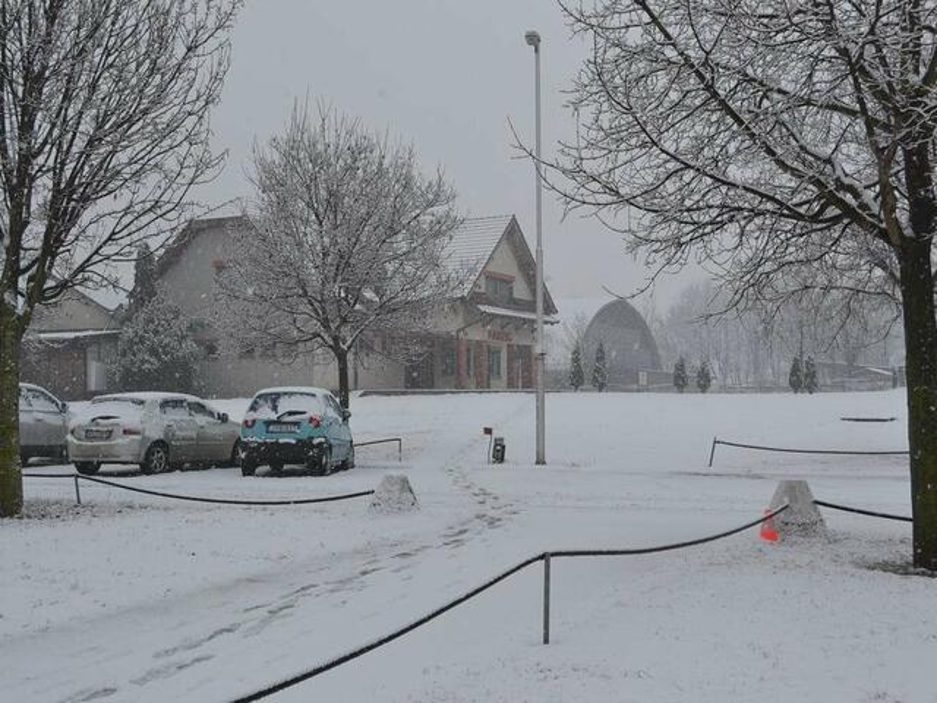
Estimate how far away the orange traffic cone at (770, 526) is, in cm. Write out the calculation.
Edge pixels: (770, 511), (770, 542)
Physical size ≈ 35.1 cm
Apparent size = 542 − 511 = 31 px
Focal length ≈ 870 px
Distance from the camera = focal length × physical size ÷ apparent size = 870 × 35.1 ÷ 31 = 985.1 cm
